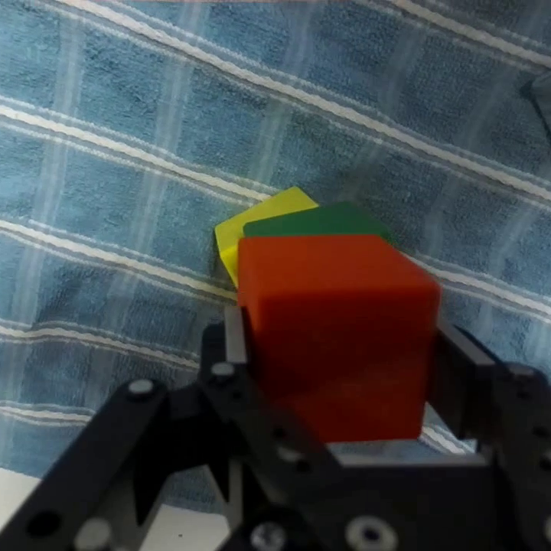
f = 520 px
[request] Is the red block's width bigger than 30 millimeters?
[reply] Yes.
